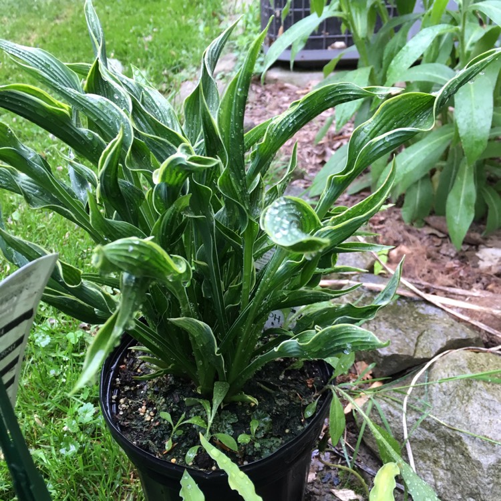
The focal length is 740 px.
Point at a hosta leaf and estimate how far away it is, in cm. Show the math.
Pixel: (236, 117)
Opposite edges: (244, 206), (270, 20)
Apparent span = √((270 - 244)² + (206 - 20)²) = 188 px
True span ≈ 12.9 cm
Depth = focal length · true span / apparent span = 740 · 12.9 / 188 = 50.8 cm
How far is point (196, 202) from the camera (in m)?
0.509
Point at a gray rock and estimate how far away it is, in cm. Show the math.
Pixel: (415, 335)
Opposite edges: (359, 355), (476, 332)
Apparent span = √((476 - 359)² + (355 - 332)²) = 119 px
True span ≈ 12.8 cm
Depth = focal length · true span / apparent span = 740 · 12.8 / 119 = 79.6 cm
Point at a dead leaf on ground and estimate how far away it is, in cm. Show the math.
Pixel: (362, 397)
Opposite edges: (345, 413), (381, 381)
Apparent span = √((381 - 345)² + (413 - 381)²) = 48 px
True span ≈ 5.0 cm
Depth = focal length · true span / apparent span = 740 · 5.0 / 48 = 77.1 cm
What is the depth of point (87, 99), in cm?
50.9
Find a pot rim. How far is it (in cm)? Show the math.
Pixel: (181, 468)
Opposite edges: (101, 402), (301, 448)
Apparent span = √((301 - 101)² + (448 - 402)²) = 205 px
True span ≈ 15.7 cm
Depth = focal length · true span / apparent span = 740 · 15.7 / 205 = 56.7 cm
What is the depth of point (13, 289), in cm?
41.5
